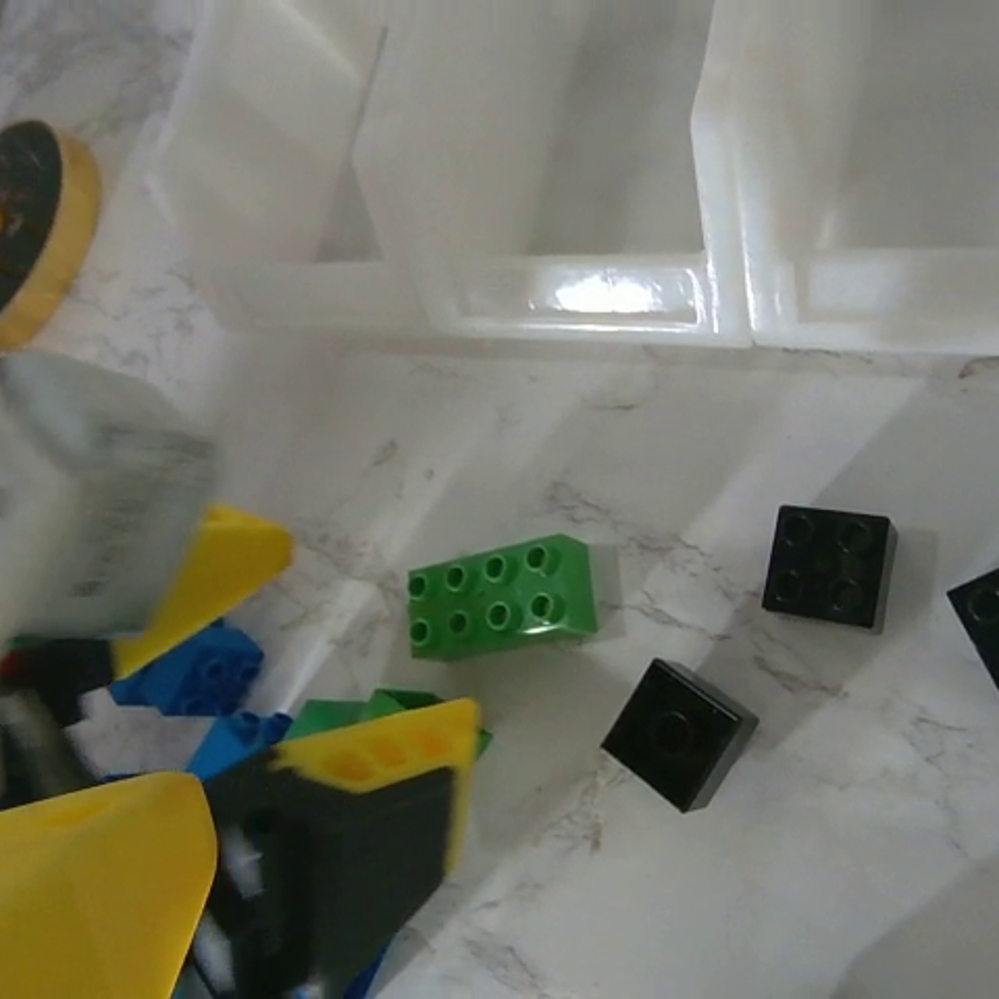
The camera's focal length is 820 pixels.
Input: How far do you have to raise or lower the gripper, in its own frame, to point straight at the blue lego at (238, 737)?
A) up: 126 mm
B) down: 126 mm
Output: B
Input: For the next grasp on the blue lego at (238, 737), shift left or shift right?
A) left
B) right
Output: A
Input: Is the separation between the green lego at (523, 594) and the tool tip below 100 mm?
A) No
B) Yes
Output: A
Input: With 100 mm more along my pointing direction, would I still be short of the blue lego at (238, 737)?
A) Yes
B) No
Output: A
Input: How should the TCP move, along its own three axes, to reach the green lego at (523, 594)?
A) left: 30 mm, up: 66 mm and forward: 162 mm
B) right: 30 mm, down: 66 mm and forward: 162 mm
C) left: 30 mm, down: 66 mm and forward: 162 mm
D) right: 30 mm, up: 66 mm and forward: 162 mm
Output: C
